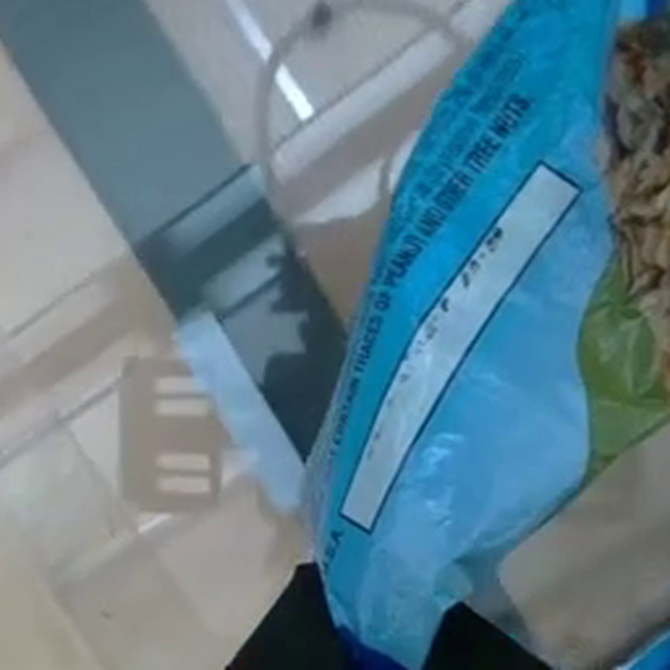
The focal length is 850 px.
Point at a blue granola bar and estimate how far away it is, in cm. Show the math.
Position in the image: (529, 304)
Edges: (344, 366), (624, 454)
Apparent size = sqrt((624 - 344)^2 + (454 - 366)^2) = 294 px
True size ≈ 2.8 cm
Distance from the camera = focal length * true size / apparent size = 850 * 2.8 / 294 = 8.1 cm
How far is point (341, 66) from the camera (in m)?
0.149
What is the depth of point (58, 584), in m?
0.173
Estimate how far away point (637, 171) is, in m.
0.076
